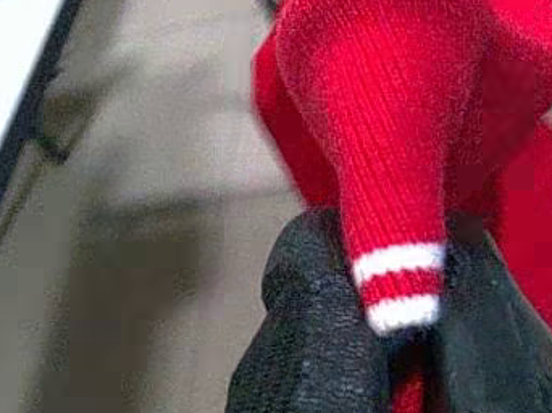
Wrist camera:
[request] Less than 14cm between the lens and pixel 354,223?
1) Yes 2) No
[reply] 1
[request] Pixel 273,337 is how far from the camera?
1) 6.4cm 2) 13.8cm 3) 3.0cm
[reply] 1
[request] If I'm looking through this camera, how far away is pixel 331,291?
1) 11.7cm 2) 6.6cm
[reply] 2
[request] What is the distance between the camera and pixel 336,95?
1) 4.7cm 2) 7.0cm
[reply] 2
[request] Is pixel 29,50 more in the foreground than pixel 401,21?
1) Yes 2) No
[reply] 2
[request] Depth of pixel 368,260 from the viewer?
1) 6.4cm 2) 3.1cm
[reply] 1
